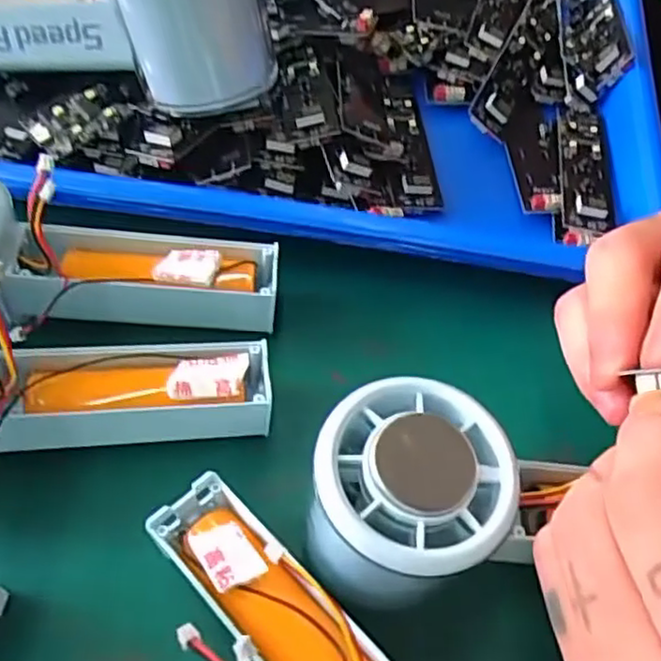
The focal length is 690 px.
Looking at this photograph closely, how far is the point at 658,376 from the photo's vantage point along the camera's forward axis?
0.589 feet

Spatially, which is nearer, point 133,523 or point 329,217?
point 133,523

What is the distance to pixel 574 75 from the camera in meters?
0.352

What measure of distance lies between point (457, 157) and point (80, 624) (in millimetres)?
253

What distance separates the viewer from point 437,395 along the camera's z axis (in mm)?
203

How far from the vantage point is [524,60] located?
347 mm

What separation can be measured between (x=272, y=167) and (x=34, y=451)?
146 millimetres

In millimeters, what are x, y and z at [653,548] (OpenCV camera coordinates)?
(66, 44, 136)

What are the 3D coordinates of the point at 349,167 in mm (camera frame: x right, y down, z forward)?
(8, -68, 287)

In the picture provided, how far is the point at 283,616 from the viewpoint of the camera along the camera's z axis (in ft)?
0.633

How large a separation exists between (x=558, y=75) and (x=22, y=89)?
259mm

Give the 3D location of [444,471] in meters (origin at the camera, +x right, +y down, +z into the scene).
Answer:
(0.032, 0.039, 0.187)

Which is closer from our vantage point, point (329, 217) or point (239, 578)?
point (239, 578)

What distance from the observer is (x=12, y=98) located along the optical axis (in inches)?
12.42

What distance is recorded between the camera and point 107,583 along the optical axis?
0.747ft

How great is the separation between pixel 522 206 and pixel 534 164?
30 millimetres

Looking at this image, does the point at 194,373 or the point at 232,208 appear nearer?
the point at 194,373

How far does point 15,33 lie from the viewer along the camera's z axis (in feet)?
0.968

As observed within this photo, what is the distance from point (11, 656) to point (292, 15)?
11.98 inches

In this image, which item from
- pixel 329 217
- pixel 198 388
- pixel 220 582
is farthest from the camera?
pixel 329 217

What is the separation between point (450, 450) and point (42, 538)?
14.1 cm

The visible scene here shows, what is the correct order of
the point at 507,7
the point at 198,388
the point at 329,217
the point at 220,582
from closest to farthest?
the point at 220,582
the point at 198,388
the point at 329,217
the point at 507,7

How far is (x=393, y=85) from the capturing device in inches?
14.17
